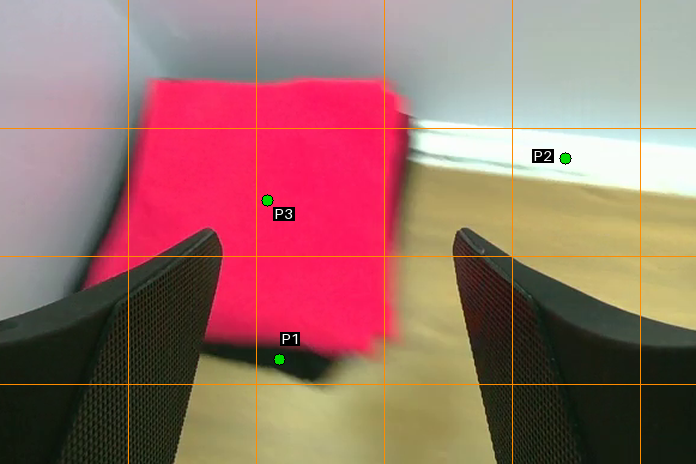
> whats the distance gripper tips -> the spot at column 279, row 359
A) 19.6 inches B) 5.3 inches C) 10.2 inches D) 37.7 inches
C) 10.2 inches
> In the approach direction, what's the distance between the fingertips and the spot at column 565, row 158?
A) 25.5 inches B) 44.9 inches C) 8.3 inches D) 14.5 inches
C) 8.3 inches
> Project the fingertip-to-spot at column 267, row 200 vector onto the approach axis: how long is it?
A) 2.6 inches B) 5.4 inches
B) 5.4 inches
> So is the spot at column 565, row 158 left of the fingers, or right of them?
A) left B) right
B) right
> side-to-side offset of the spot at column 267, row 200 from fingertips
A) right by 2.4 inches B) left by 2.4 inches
B) left by 2.4 inches
